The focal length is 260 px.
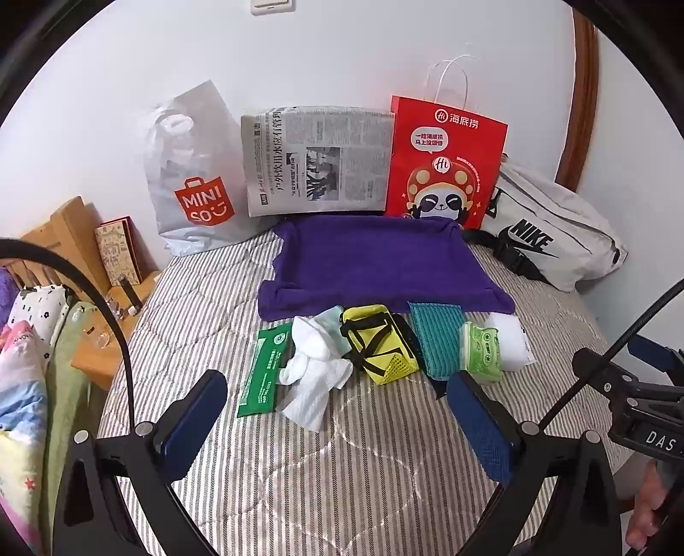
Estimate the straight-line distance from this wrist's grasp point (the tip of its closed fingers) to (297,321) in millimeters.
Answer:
161

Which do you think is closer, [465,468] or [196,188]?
[465,468]

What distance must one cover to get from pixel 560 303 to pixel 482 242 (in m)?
0.223

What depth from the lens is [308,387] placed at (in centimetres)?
24.3

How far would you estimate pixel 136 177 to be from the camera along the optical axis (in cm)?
48.4

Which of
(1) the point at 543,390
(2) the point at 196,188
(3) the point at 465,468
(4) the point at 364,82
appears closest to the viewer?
(3) the point at 465,468

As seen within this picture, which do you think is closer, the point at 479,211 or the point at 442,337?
the point at 442,337

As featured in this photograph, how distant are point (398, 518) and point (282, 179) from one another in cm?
51.3

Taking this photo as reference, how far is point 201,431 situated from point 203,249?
0.456 meters

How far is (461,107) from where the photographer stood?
0.400 meters

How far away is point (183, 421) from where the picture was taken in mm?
67

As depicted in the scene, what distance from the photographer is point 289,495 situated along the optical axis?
19.9cm

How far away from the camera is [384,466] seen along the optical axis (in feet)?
0.732

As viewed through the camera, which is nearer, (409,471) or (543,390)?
(409,471)

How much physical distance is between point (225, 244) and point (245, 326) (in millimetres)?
209

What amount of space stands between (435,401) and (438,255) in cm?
28.3

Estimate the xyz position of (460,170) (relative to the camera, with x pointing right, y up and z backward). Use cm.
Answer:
(23.7, 24.4, -42.5)

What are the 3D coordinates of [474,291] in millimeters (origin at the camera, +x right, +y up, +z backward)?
(204, 8, -355)

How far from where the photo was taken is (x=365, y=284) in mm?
403

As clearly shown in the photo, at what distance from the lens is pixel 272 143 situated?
39.3 centimetres

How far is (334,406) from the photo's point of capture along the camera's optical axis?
0.891 ft

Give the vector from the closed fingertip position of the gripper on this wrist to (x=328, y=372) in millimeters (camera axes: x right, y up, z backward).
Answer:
(-10, -40, -122)

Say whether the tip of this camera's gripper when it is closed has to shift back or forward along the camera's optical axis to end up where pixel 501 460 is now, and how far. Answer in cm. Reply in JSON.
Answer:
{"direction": "back", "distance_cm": 7.2}

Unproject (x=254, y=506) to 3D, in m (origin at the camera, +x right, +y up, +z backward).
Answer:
(-0.082, -0.205, -0.186)

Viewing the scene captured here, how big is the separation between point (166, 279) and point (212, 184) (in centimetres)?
19.5

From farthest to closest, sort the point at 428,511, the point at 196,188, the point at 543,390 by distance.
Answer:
1. the point at 196,188
2. the point at 543,390
3. the point at 428,511

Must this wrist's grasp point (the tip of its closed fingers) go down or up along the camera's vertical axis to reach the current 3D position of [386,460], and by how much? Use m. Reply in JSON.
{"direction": "down", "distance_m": 0.132}
